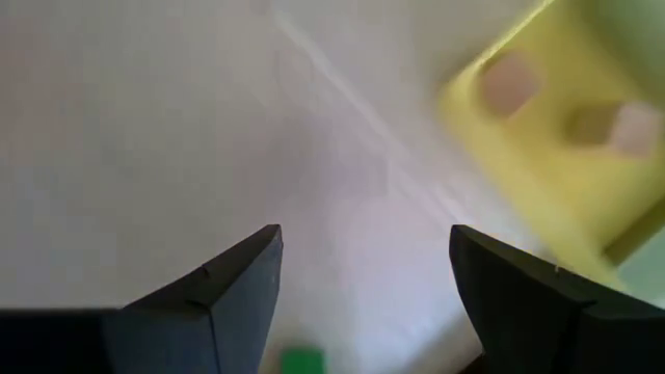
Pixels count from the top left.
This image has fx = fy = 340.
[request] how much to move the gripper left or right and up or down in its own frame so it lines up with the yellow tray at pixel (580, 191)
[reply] 16.4 cm to the right, 3.0 cm down
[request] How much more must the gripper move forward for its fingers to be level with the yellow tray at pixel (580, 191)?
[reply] 12.5 cm
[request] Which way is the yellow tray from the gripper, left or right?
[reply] right
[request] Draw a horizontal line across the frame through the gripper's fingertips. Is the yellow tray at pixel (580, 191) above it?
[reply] yes
